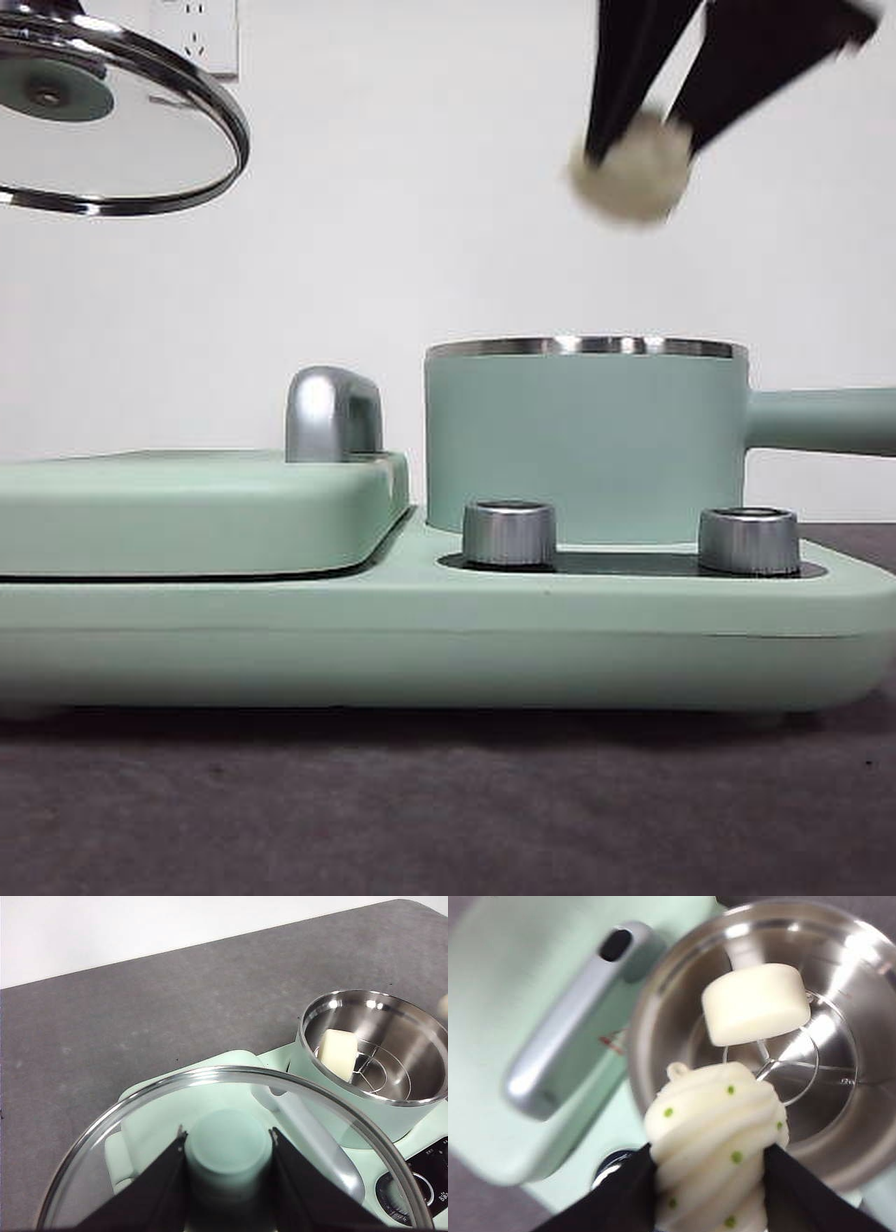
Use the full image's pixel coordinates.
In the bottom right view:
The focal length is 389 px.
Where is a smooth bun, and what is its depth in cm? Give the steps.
Location: (757, 1003)
Opposite edges: (703, 1014), (806, 993)
Apparent span = √((806 - 703)² + (1014 - 993)²) = 105 px
Actual span ≈ 6.3 cm
Depth = focal length × actual span / apparent span = 389 × 6.3 / 105 = 23.3 cm
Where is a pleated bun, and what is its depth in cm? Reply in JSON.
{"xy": [715, 1158], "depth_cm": 10.6}
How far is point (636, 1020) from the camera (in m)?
0.21
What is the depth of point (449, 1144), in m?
0.27
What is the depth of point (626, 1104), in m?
0.29
